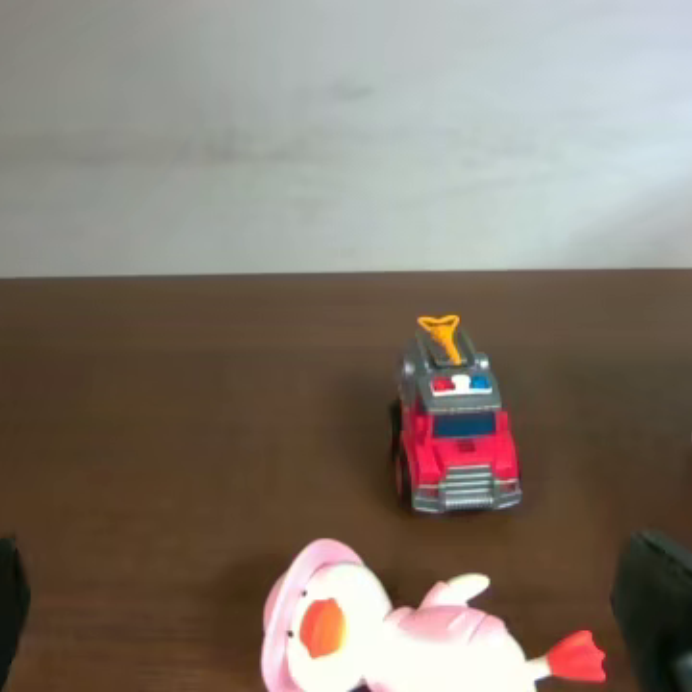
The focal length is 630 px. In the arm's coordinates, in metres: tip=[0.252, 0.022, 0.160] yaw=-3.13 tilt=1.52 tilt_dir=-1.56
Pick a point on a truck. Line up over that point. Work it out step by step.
Truck: at (452, 444)
Where the gripper would land: below the picture
Offset right in the picture ~ 0.061 m
Offset up in the picture ~ 0.193 m
Picture right, in the arm's axes = (cos(yaw), sin(yaw)) = (cos(-3.13), sin(-3.13)) = (-1.000, -0.012)
Picture up, in the arm's axes = (-sin(yaw), cos(yaw)) = (0.012, -1.000)
Move = offset right * picture right + offset up * picture up = 0.061 * (-1.000, -0.012) + 0.193 * (0.012, -1.000) = (-0.059, -0.194) m
Goal = tip + move = (0.252, 0.022) + (-0.059, -0.194) = (0.193, -0.172) m
Distance to move = sqrt((-0.059)**2 + (-0.194)**2) = 0.203 m
Already lined up (within 0.02 m)? 0.203 >= 0.02, so no
